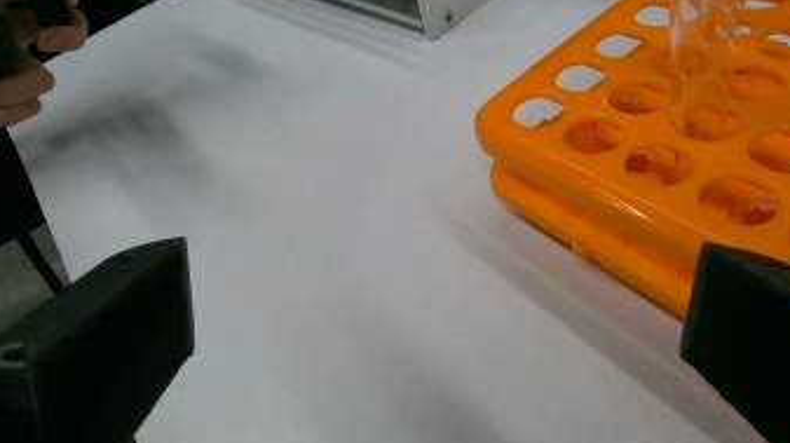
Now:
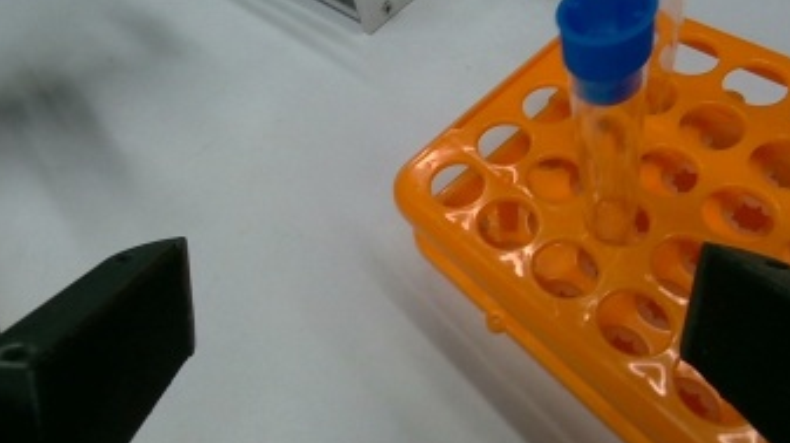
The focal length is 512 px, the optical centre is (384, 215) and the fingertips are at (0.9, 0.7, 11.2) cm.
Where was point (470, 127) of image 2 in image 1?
[547, 67]
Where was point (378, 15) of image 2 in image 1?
[441, 23]
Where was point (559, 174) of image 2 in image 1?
[640, 95]
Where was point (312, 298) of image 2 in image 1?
[386, 254]
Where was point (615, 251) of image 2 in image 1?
[709, 145]
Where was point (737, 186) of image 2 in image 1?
out of view
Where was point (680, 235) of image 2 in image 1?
[775, 128]
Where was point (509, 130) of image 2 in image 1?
[586, 68]
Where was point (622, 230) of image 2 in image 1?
[714, 125]
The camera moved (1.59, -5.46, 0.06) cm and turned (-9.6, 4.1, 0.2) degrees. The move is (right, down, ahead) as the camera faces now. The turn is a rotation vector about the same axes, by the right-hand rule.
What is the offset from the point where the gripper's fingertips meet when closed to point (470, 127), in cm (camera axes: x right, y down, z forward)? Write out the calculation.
In image 1: (547, 67)
Lens distortion: small
With the camera's turn undone = (547, 67) rotated by (9.6, -4.1, -0.2) degrees = (516, -28)
Disparity in y = -28 - 127 = -155 px
Pixels from centre = -28 - 215 = -243 px
Depth = (focal length * move down - pixels from centre * move ahead) / disparity = (512 * (-5.46) - (-243) * 0.06) / (-155) = (-2795.52 - (-14.58)) / (-155) = -2780.94 / (-155) = 17.9 cm
Right of the camera = (x - centre x) * depth / focal length = (470 - 384) * 17.9 / 512 = 3.0 cm
Down from the camera = (y - centre y) * depth / focal length = (127 - 215) * 17.9 / 512 = -3.1 cm
Offset = (right, down, depth) - fingertips = (3.0, -3.1, 17.9) - (0.9, 0.7, 11.2) = (2.1, -3.8, 6.7) cm
Between the fingers? no
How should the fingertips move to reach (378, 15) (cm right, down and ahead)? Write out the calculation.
In image 1: (441, 23)
Lens distortion: small
With the camera's turn undone = (441, 23) rotated by (9.6, -4.1, -0.2) degrees = (406, -81)
Disparity in y = -81 - 15 = -96 px
Pixels from centre = -81 - 215 = -296 px
Depth = (focal length * move down - pixels from centre * move ahead) / disparity = (512 * (-5.46) - (-296) * 0.06) / (-96) = (-2795.52 - (-17.76)) / (-96) = -2777.76 / (-96) = 28.9 cm
Right of the camera = (x - centre x) * depth / focal length = (378 - 384) * 28.9 / 512 = -0.3 cm
Down from the camera = (y - centre y) * depth / focal length = (15 - 215) * 28.9 / 512 = -11.3 cm
Offset = (right, down, depth) - fingertips = (-0.3, -11.3, 28.9) - (0.9, 0.7, 11.2) = (-1.2, -12.0, 17.7) cm
Between the fingers? no
